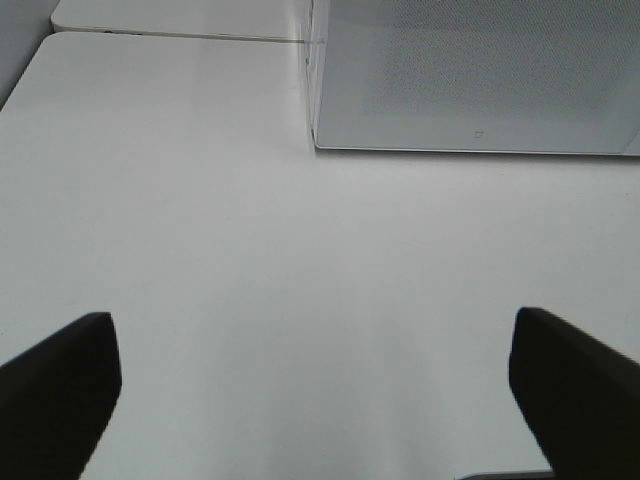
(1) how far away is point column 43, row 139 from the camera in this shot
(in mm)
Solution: ~539 millimetres
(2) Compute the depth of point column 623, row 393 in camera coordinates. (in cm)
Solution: ~8.3 centimetres
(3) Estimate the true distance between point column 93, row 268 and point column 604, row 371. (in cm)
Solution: ~42.5 centimetres
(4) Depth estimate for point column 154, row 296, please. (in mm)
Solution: ~419 millimetres
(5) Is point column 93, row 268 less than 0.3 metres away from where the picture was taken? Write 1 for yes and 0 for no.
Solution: 0
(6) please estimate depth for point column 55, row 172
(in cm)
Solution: ~50.7 centimetres
